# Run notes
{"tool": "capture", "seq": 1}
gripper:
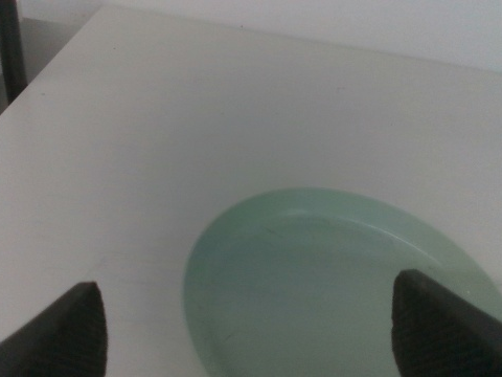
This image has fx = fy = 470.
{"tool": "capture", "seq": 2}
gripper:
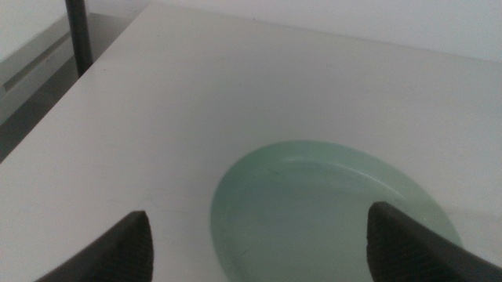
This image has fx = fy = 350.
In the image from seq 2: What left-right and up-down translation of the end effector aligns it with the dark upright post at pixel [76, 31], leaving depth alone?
The alignment correction needed for the dark upright post at pixel [76, 31] in the end effector's frame is 18.1 centimetres to the left and 4.0 centimetres up.
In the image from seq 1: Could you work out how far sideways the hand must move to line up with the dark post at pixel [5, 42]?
For the fingers to line up with the dark post at pixel [5, 42], the hand should shift 18.3 centimetres to the left.
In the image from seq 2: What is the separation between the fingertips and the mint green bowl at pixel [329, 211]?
The gap from the gripper tips to the mint green bowl at pixel [329, 211] is around 17.9 centimetres.
